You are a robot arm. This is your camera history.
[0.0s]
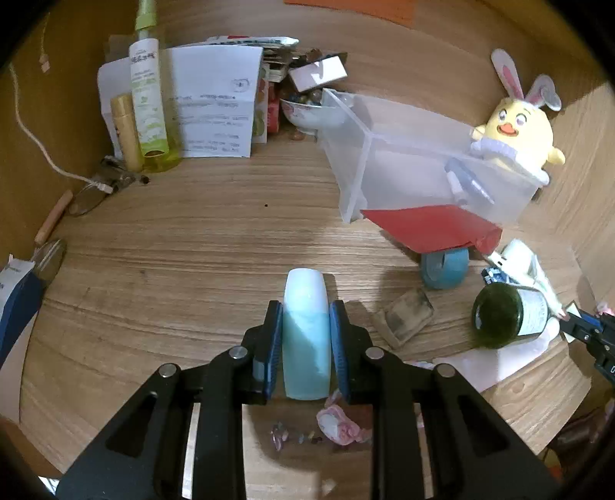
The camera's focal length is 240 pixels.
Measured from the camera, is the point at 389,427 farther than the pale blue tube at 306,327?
No
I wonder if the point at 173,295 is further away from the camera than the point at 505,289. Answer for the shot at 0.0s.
Yes
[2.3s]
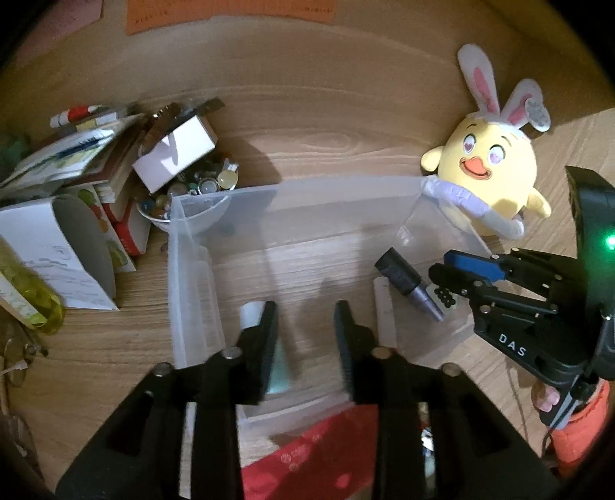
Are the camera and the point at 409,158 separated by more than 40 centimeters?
No
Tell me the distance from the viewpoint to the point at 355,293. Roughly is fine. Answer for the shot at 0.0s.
15 centimeters
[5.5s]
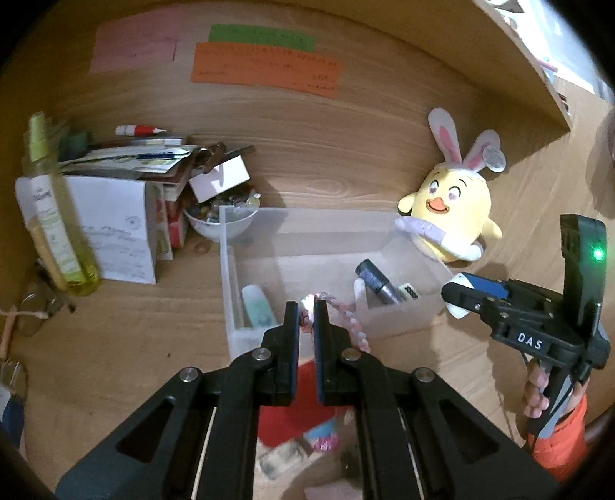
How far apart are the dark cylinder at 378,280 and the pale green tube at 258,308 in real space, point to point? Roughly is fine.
15 centimeters
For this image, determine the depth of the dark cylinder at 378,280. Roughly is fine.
29 centimeters
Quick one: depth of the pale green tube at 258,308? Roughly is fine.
23 centimeters
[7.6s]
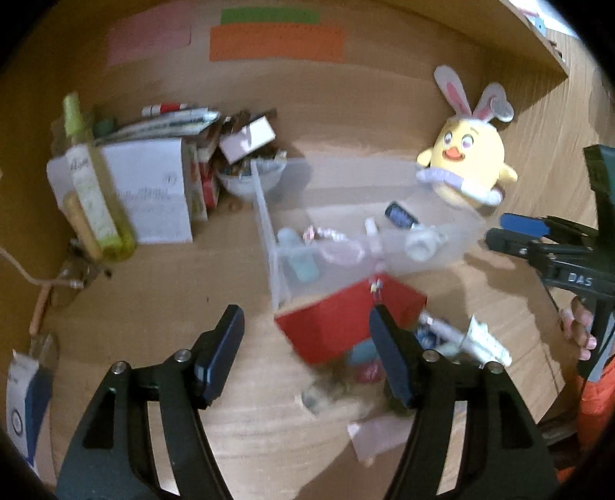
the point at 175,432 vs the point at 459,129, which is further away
The point at 459,129
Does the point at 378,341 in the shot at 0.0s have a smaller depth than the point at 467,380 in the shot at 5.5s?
Yes
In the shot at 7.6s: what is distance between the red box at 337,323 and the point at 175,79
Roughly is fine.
39 centimeters
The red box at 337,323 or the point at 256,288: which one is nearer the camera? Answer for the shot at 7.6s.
The red box at 337,323
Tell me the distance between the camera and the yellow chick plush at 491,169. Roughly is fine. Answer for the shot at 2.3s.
21 centimeters
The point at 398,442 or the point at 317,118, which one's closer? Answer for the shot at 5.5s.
The point at 398,442
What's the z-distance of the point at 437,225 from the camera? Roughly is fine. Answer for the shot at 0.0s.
14 centimeters
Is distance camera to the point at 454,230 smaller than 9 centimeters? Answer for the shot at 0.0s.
No
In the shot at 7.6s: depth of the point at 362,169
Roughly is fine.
32 centimeters
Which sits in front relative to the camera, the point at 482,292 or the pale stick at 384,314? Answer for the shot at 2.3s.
The point at 482,292
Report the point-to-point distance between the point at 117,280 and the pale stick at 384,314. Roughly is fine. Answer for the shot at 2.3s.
26 centimeters
